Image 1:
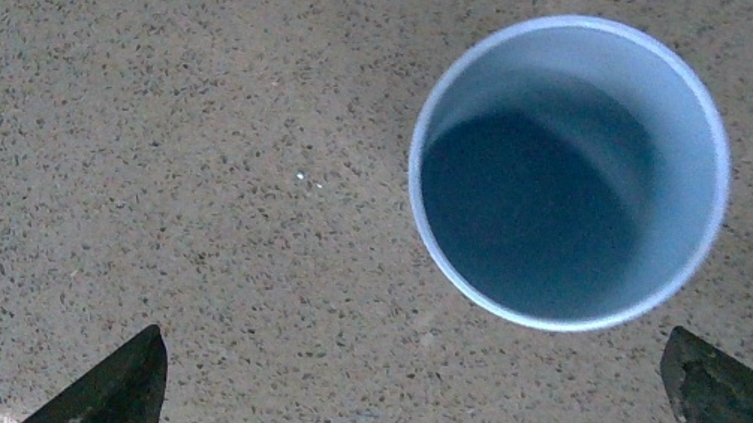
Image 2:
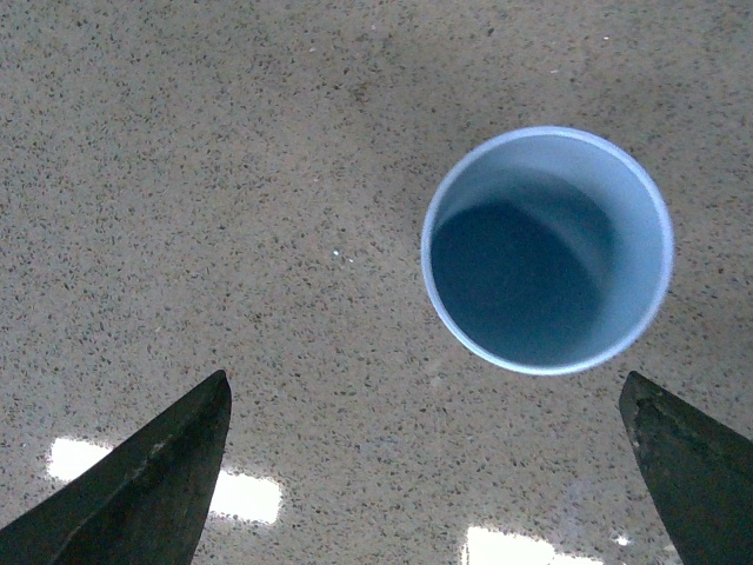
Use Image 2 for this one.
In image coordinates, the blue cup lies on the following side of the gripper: right.
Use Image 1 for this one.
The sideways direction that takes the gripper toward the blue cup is right.
